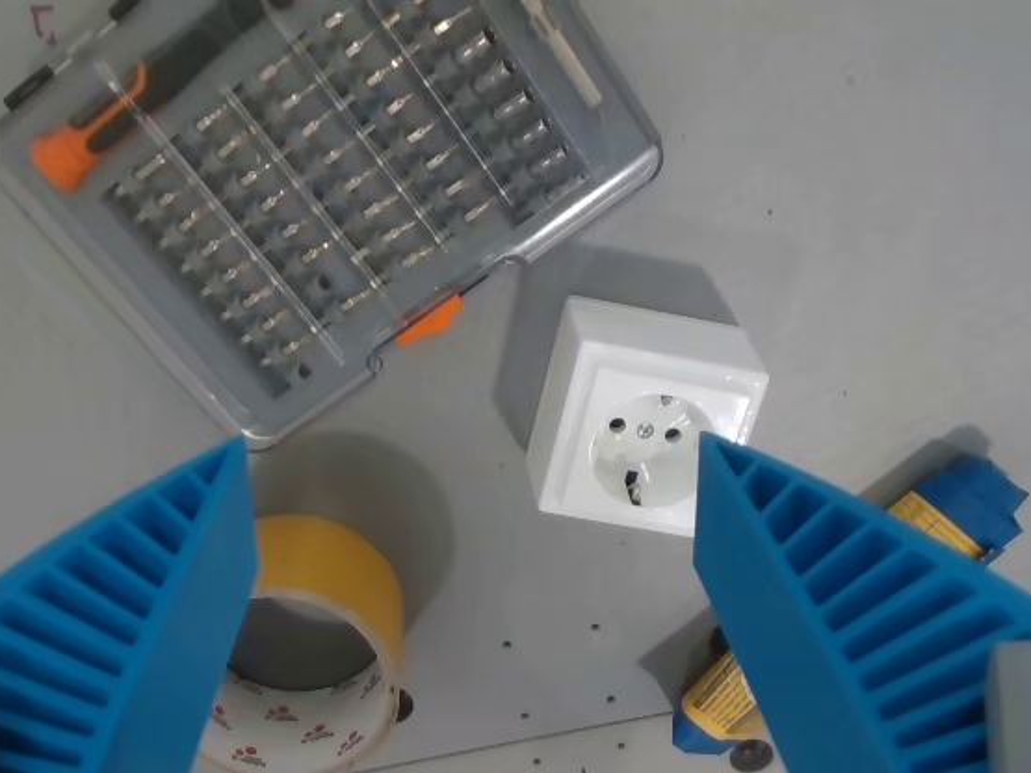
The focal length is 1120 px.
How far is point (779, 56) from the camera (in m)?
0.35
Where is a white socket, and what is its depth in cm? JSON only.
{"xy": [639, 379], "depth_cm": 34.9}
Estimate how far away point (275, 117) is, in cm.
34.4
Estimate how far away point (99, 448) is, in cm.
40.6
